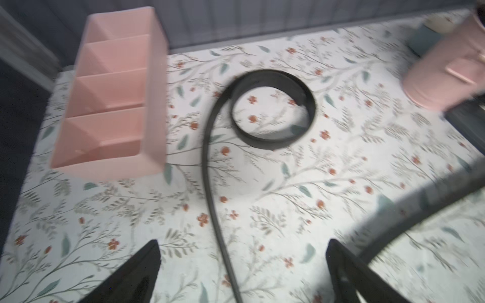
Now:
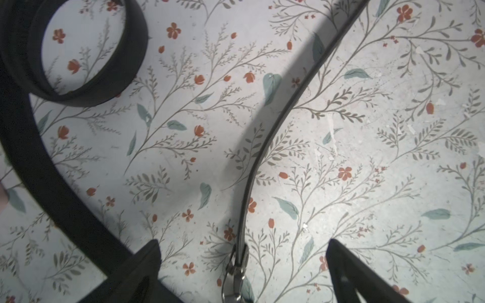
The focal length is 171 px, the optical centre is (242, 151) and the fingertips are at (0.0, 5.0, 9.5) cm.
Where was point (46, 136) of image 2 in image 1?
[212, 146]
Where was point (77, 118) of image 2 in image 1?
[239, 148]
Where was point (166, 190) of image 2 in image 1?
[279, 232]
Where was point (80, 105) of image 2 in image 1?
[246, 142]
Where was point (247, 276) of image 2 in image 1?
out of view
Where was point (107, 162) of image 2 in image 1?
[245, 186]
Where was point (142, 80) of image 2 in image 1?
[292, 150]
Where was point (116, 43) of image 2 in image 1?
[286, 122]
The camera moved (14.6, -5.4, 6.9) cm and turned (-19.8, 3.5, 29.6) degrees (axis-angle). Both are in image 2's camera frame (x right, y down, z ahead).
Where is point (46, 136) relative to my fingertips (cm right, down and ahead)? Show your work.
Match in image 1: (212, 146)
Lens distortion: small
Corrected for the turn = (212, 146) rotated by (19.8, -3.5, -29.6) degrees = (185, 106)
Disparity in x = 185 - 46 = 139 px
Pixels from centre = 185 - 242 = -57 px
Depth = (focal length * move right - pixels from centre * move ahead) / disparity = (171 * 14.6 - (-57) * 6.9) / 139 = (2496.6 - (-393.3)) / 139 = 2889.9 / 139 = 20.8 cm
Right of the camera: about -24.0 cm
Down from the camera: about -1.7 cm
Offset = (right, down, depth) - fingertips = (-24.0, -1.7, 20.8) - (0.0, 5.0, 9.5) = (-24.0, -6.7, 11.3) cm
Would the fingertips close on that exact spot? no
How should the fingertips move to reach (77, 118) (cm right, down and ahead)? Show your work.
Match in image 1: (239, 148)
Lens distortion: small
Corrected for the turn = (239, 148) rotated by (19.8, -3.5, -29.6) degrees = (211, 94)
Disparity in x = 211 - 77 = 134 px
Pixels from centre = 211 - 242 = -31 px
Depth = (focal length * move right - pixels from centre * move ahead) / disparity = (171 * 14.6 - (-31) * 6.9) / 134 = (2496.6 - (-213.9)) / 134 = 2710.5 / 134 = 20.2 cm
Right of the camera: about -19.6 cm
Down from the camera: about -3.7 cm
Offset = (right, down, depth) - fingertips = (-19.6, -3.7, 20.2) - (0.0, 5.0, 9.5) = (-19.6, -8.7, 10.7) cm
Would the fingertips close on that exact spot? no
